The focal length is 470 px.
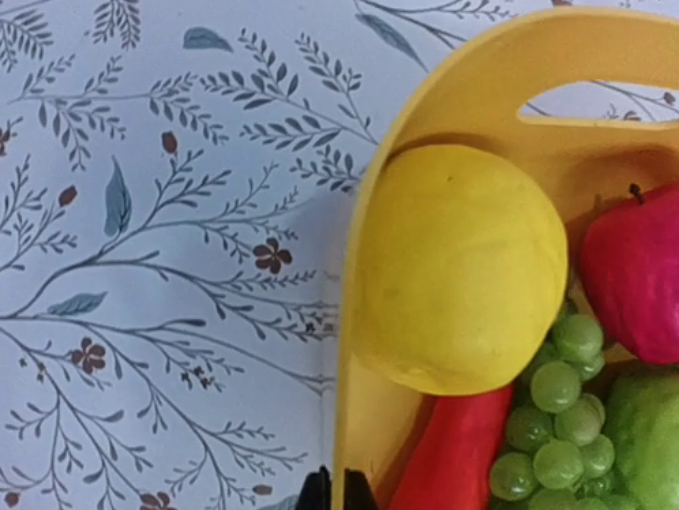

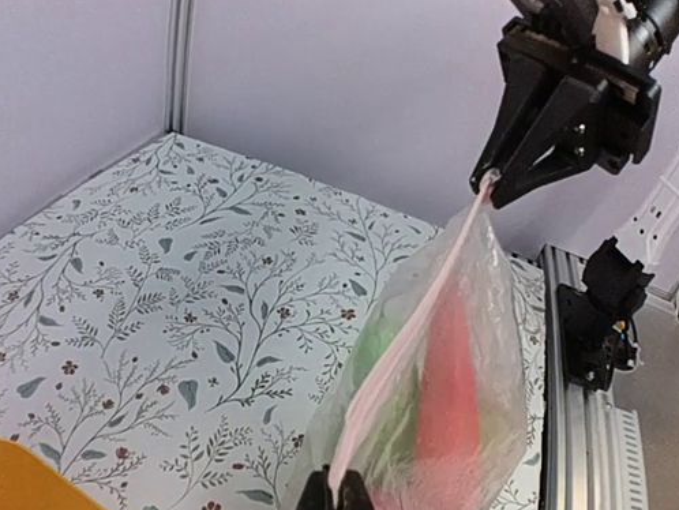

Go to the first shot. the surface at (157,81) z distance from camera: 7.0 inches
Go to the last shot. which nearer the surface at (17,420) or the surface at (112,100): The surface at (17,420)
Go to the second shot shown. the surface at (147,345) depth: 17.4 inches
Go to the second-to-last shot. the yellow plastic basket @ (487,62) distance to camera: 3.8 inches
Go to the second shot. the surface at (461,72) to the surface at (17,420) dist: 28.1 inches
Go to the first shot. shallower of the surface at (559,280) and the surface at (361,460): The surface at (559,280)
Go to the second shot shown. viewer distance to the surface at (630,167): 25.7 inches
